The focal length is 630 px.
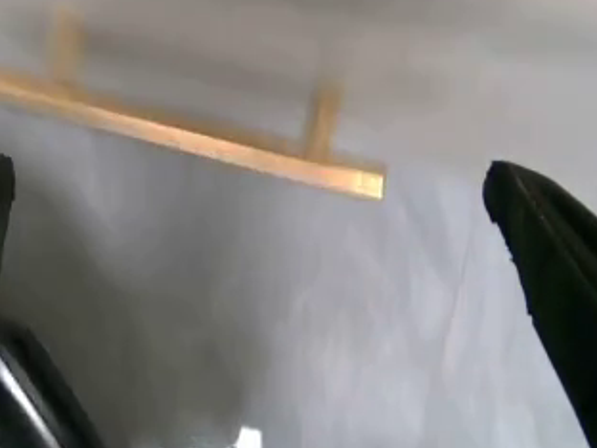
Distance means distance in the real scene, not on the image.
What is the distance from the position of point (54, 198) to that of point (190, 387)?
9.63 inches

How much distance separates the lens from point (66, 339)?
63.9 centimetres

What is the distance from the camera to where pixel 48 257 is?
63.2cm

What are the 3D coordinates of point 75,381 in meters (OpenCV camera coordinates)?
(-0.234, 0.166, 0.639)

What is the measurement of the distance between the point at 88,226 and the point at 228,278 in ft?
0.504

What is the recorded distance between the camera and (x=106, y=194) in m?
0.617

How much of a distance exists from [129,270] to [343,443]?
0.288 m

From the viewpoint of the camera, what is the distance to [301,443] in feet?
2.221

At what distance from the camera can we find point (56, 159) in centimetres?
60.1

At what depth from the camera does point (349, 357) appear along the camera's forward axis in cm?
68.2

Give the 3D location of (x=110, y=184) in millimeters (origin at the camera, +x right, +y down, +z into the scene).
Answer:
(-191, -40, 615)

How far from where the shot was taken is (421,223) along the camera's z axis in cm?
67.4

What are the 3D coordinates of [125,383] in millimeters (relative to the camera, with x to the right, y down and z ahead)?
(-184, 169, 654)

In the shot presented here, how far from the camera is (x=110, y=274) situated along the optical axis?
2.090ft

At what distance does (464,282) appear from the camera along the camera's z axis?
693mm

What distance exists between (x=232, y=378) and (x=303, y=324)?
0.093 metres

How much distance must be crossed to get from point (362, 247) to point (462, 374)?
0.572ft

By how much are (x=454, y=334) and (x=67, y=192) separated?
43.0 centimetres
